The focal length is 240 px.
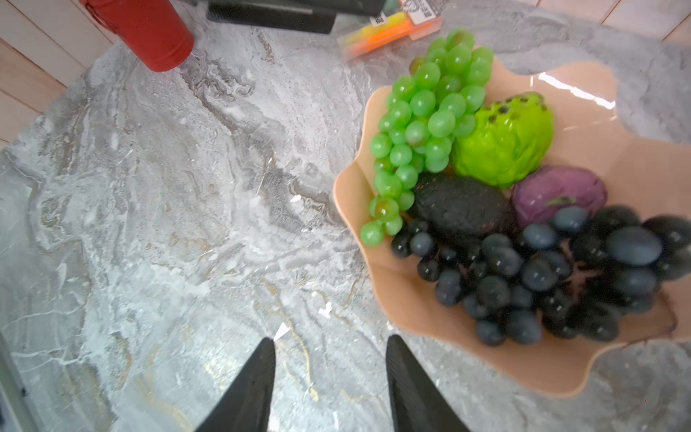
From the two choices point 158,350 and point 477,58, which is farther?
point 158,350

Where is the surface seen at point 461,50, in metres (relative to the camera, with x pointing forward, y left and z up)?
(0.187, -0.103, 0.116)

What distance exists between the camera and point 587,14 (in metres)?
0.311

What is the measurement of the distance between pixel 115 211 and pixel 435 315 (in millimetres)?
395

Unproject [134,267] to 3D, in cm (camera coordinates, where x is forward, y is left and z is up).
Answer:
(28.8, 23.1, -6.3)

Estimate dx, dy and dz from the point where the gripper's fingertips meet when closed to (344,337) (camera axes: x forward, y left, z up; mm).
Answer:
(132, -15, -60)

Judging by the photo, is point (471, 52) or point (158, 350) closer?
point (471, 52)

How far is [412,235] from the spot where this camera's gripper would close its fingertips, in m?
0.131

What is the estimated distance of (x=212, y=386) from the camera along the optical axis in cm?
23.1

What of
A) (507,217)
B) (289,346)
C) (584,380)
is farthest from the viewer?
(289,346)

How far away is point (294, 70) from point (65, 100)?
0.413 m

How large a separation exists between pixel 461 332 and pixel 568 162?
0.172 metres

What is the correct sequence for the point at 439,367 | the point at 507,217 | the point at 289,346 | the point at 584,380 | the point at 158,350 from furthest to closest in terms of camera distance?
the point at 158,350 → the point at 289,346 → the point at 439,367 → the point at 507,217 → the point at 584,380

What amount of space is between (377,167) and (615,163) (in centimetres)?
18.1

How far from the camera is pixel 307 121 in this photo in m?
0.313

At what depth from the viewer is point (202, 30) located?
412 millimetres

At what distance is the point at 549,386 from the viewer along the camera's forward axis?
136 mm

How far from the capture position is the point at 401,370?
0.078m

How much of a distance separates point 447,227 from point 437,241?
16 millimetres

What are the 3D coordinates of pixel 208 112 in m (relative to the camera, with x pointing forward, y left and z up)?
(0.347, 0.173, 0.133)

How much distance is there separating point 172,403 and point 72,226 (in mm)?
263

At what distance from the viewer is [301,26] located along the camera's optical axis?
0.516 ft

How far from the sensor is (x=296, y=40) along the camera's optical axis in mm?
364

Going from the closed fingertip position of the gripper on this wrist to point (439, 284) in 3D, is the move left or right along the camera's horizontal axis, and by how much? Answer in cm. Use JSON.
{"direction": "right", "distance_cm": 8.1}

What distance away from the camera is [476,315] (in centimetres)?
16.0

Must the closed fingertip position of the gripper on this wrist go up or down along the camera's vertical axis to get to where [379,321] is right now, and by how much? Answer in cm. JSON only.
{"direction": "down", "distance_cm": 4.6}

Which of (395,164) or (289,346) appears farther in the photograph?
(289,346)
